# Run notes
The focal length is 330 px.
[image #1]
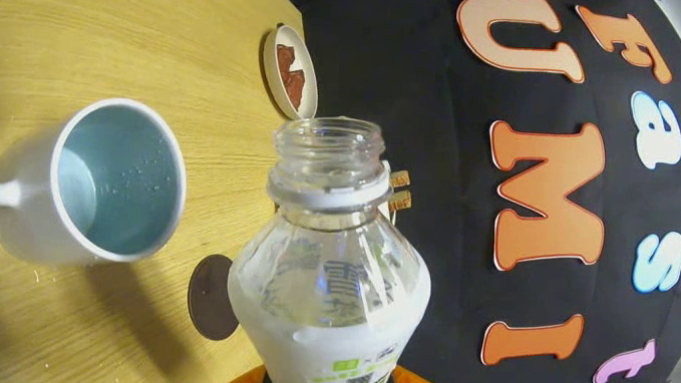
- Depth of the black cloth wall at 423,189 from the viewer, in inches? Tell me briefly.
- 27.3 inches.
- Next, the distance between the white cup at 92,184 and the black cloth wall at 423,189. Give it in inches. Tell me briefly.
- About 24.4 inches, straight-line.
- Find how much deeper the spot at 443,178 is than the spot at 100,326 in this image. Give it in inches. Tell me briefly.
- 19.6 inches farther.
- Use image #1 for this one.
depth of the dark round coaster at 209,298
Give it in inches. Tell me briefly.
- I'd say 12.7 inches.
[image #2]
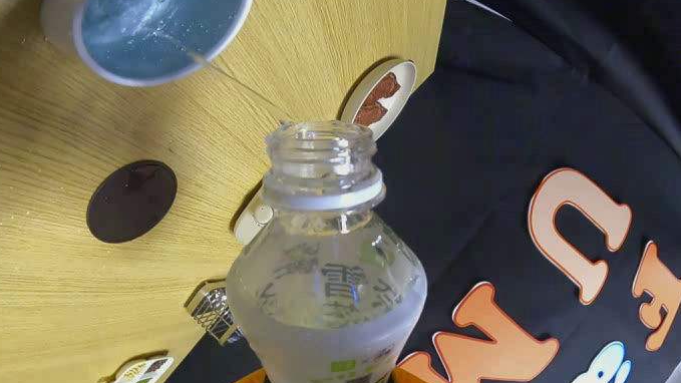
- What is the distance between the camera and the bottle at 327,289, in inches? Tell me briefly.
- The bottle at 327,289 sits about 3.0 inches away.
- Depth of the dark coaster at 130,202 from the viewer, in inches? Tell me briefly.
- The dark coaster at 130,202 sits about 11.5 inches away.
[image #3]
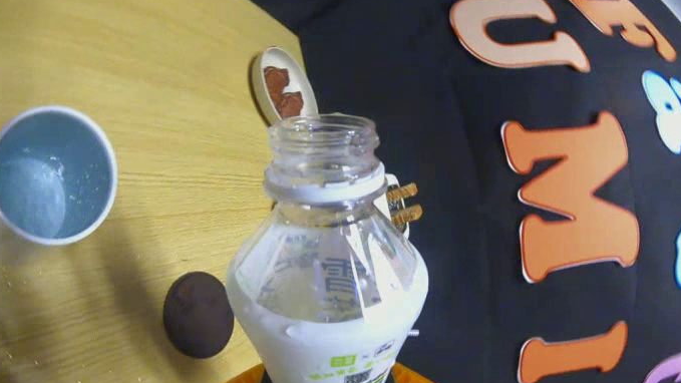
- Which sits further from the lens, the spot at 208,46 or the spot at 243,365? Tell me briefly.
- The spot at 208,46 is further.
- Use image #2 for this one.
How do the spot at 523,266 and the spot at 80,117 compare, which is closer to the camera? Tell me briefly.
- The spot at 80,117 is nearer the lens.
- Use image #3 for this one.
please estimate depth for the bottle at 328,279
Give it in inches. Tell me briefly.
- 3.0 inches.
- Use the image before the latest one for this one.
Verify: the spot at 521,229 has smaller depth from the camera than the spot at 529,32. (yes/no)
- Yes
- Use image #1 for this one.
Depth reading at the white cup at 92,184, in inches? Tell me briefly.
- 7.0 inches, roughly.
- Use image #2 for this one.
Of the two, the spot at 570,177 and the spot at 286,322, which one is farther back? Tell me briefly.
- The spot at 570,177 is farther.
